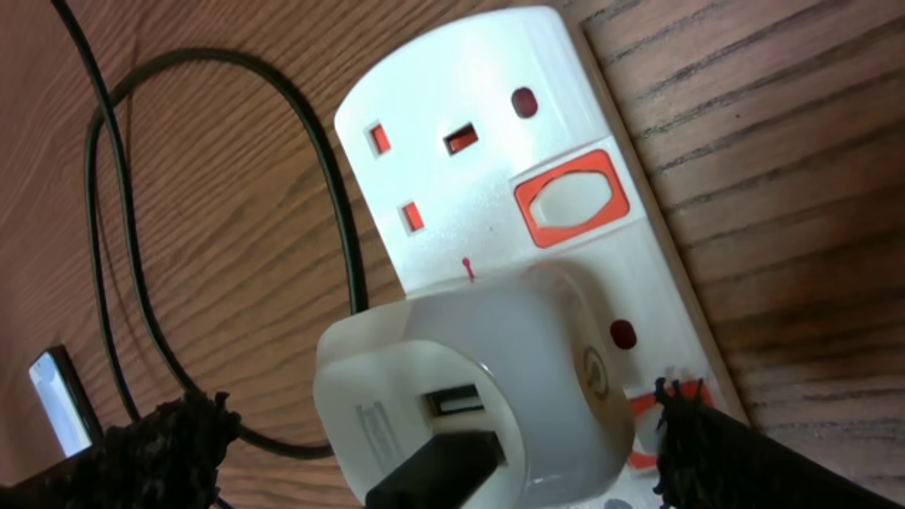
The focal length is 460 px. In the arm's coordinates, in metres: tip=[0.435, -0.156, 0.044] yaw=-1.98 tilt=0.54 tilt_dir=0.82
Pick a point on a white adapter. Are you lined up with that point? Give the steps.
White adapter: at (480, 382)
Where the gripper would land: (447, 421)
Gap right in the image ≈ 0.010 m
Gap up in the image ≈ 0.016 m
Image right, in the arm's axes = (cos(yaw), sin(yaw)) = (cos(-1.98), sin(-1.98)) = (-0.398, -0.917)
Image up, in the arm's axes = (-sin(yaw), cos(yaw)) = (0.917, -0.398)
Move = gap right × image right + gap up × image up = 0.010 × (-0.398, -0.917) + 0.016 × (0.917, -0.398) = (0.011, -0.016) m
Goal = tip + move = (0.435, -0.156) + (0.011, -0.016) = (0.446, -0.172) m
Distance to move = √(0.011² + (-0.016)²) = 0.019 m
Lined up (within 0.02 m)? 0.019 < 0.02, so yes
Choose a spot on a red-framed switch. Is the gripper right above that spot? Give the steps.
Red-framed switch: at (571, 201)
Where the gripper would land: (447, 421)
Gap right in the image ≈ 0.015 m
Gap up in the image ≈ 0.044 m
Image right, in the arm's axes = (cos(yaw), sin(yaw)) = (cos(-1.98), sin(-1.98)) = (-0.398, -0.917)
Image up, in the arm's axes = (-sin(yaw), cos(yaw)) = (0.917, -0.398)
Move = gap right × image right + gap up × image up = 0.015 × (-0.398, -0.917) + 0.044 × (0.917, -0.398) = (0.034, -0.031) m
Goal = tip + move = (0.435, -0.156) + (0.034, -0.031) = (0.469, -0.187) m
Distance to move = √(0.034² + (-0.031)²) = 0.046 m
Lined up (within 0.02 m)? 0.046 ≥ 0.02, so no
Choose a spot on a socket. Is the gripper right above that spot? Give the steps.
Socket: at (497, 98)
Where the gripper would land: (447, 421)
Gap right in the image ≈ -0.003 m
Gap up in the image ≈ 0.065 m
Image right, in the arm's axes = (cos(yaw), sin(yaw)) = (cos(-1.98), sin(-1.98)) = (-0.398, -0.917)
Image up, in the arm's axes = (-sin(yaw), cos(yaw)) = (0.917, -0.398)
Move = gap right × image right + gap up × image up = -0.003 × (-0.398, -0.917) + 0.065 × (0.917, -0.398) = (0.061, -0.023) m
Goal = tip + move = (0.435, -0.156) + (0.061, -0.023) = (0.496, -0.179) m
Distance to move = √(0.061² + (-0.023)²) = 0.065 m
Lined up (within 0.02 m)? 0.065 ≥ 0.02, so no
